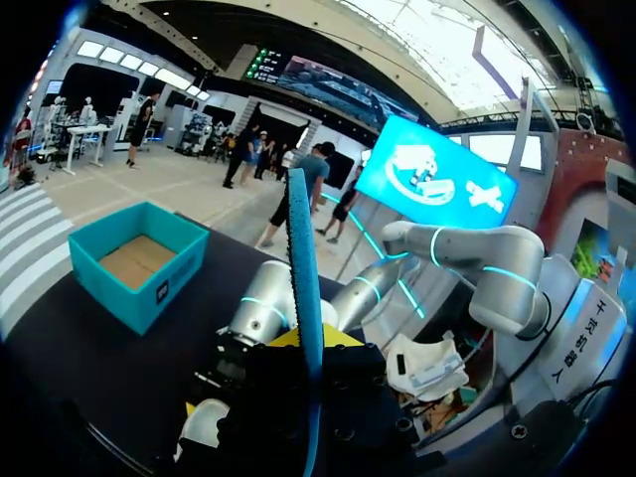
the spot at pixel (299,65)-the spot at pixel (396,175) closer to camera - The spot at pixel (396,175)
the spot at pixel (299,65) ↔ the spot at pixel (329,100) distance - 1.92 metres
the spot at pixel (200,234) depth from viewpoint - 0.62 metres
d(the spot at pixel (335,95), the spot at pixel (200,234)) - 7.31 metres
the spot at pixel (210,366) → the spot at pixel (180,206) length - 3.04 metres
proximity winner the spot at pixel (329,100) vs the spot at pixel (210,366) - The spot at pixel (210,366)
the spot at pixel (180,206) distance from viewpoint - 2.62 metres
